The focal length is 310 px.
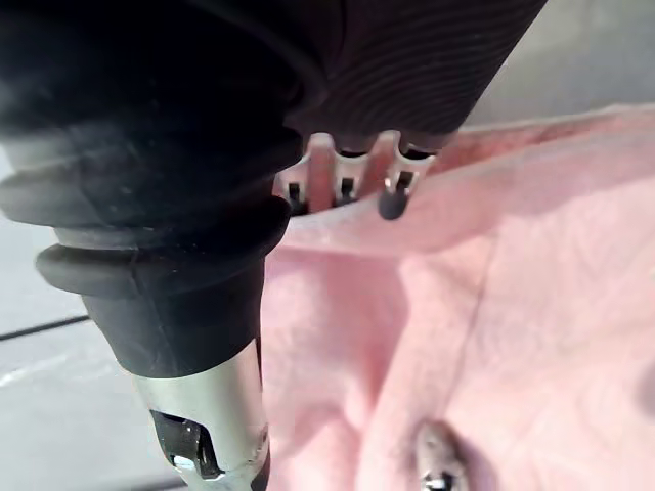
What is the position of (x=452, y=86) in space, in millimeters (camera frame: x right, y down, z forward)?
(32, -42, 74)

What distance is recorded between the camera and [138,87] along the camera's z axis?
39mm

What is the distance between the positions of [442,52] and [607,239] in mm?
206

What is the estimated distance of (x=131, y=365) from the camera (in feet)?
0.224

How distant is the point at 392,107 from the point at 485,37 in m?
0.024

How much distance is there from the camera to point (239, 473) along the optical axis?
8.6 cm

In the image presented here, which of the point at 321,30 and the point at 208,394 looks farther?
the point at 208,394

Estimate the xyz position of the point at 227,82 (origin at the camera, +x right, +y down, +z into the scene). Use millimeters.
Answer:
(-13, -25, 44)

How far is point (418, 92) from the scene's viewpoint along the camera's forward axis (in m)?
0.075

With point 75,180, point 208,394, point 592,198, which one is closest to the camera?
point 75,180

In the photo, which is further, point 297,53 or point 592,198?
point 592,198

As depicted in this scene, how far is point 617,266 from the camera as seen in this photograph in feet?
0.638

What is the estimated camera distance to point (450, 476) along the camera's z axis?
216mm

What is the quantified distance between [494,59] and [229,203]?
0.216 ft

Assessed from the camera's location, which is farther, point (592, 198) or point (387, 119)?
point (592, 198)

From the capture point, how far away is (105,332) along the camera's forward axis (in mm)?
64

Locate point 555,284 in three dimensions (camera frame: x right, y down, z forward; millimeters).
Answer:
(157, 17, 207)

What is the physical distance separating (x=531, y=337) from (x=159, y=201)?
24.6 centimetres

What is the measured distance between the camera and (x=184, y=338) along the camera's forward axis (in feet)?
0.212

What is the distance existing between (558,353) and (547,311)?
31mm

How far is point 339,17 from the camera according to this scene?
0.049m

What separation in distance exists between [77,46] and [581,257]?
25.8 cm

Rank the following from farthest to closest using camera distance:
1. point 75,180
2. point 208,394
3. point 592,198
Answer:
1. point 592,198
2. point 208,394
3. point 75,180
